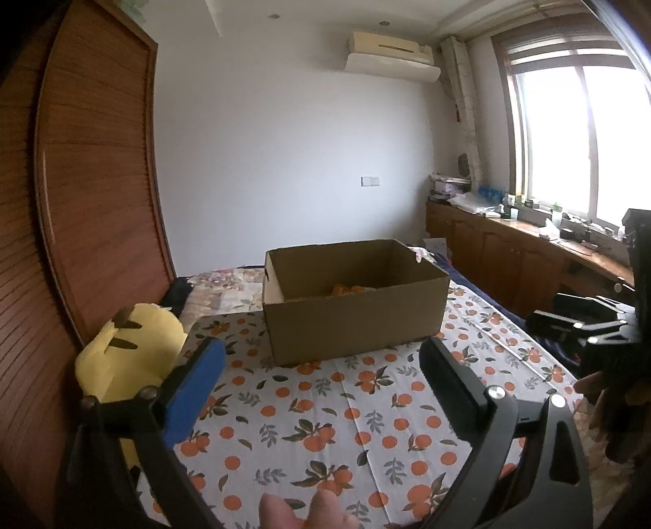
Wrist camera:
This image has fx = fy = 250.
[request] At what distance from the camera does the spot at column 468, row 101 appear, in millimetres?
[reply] 1547 mm.
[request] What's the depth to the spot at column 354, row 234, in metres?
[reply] 2.283 m.
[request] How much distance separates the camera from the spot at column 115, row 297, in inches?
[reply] 25.1 in.
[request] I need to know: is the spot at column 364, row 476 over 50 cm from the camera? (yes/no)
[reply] No.
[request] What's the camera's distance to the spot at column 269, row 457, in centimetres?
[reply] 23.2 cm.
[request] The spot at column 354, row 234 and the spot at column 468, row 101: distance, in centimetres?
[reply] 169.0 cm.
